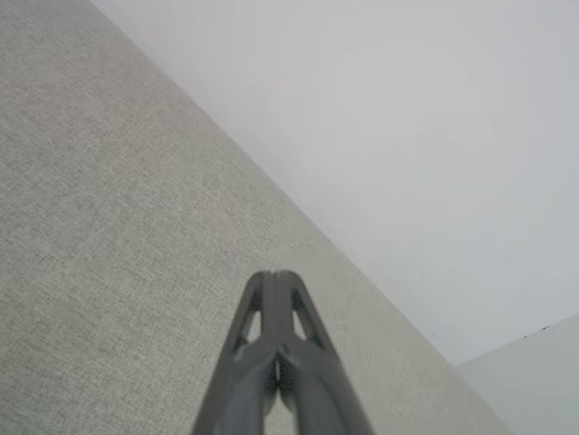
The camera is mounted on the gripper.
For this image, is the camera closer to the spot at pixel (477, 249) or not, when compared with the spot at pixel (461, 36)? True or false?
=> False
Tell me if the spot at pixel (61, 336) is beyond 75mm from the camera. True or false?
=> True
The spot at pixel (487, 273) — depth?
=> Close to 749mm.
